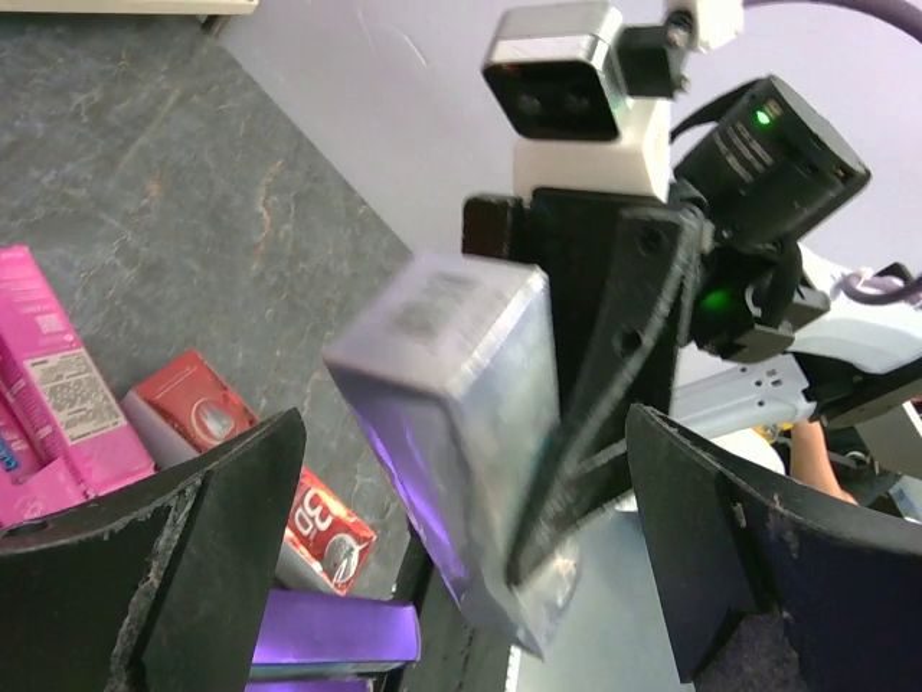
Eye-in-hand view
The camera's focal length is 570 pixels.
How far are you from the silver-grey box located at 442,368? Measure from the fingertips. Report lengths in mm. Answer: Right now, the silver-grey box located at 442,368 is 33 mm from the gripper tips.
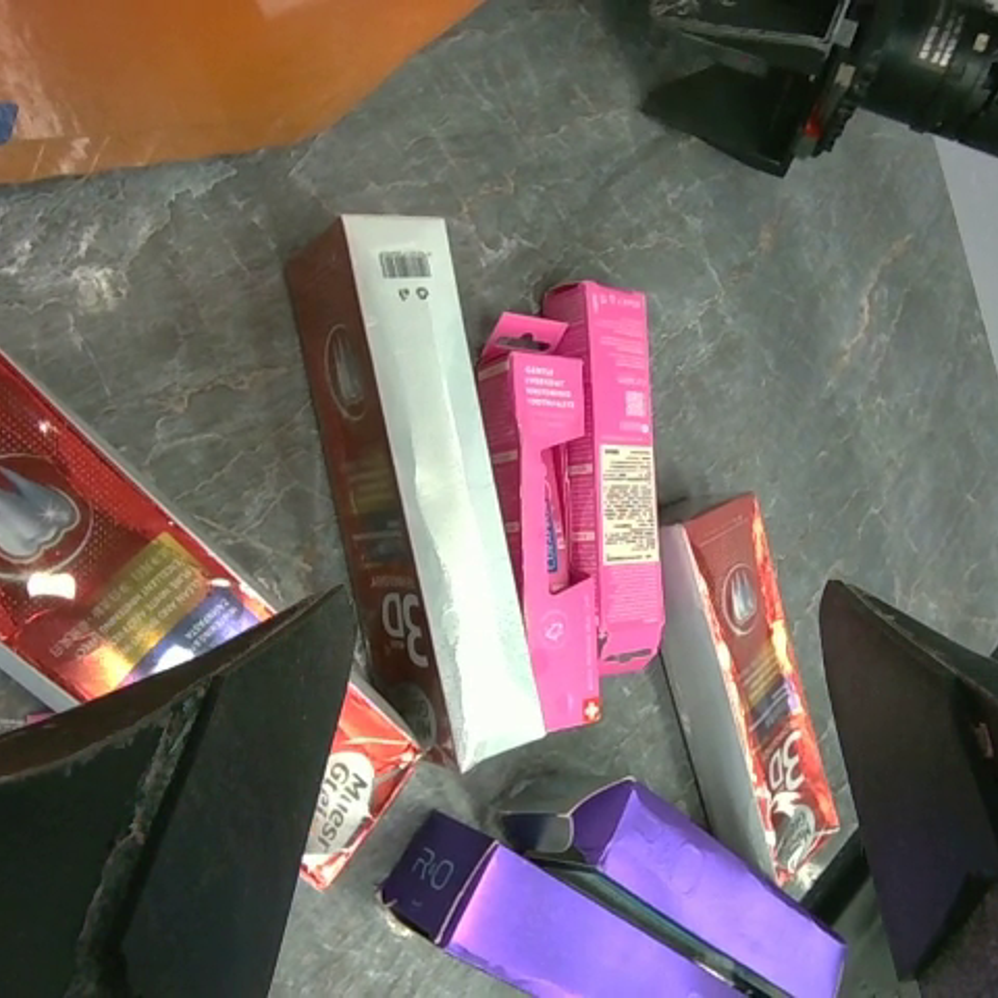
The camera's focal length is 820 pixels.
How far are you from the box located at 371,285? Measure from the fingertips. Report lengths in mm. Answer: Right now, the box located at 371,285 is 169 mm from the gripper tips.
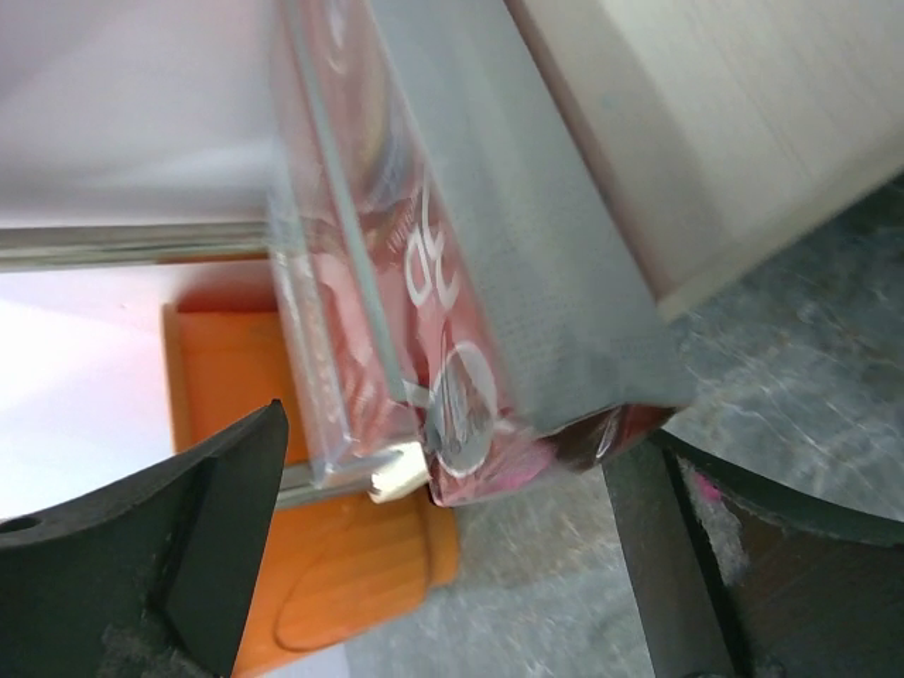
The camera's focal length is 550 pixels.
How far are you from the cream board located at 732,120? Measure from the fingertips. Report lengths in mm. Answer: Right now, the cream board located at 732,120 is 95 mm from the gripper tips.
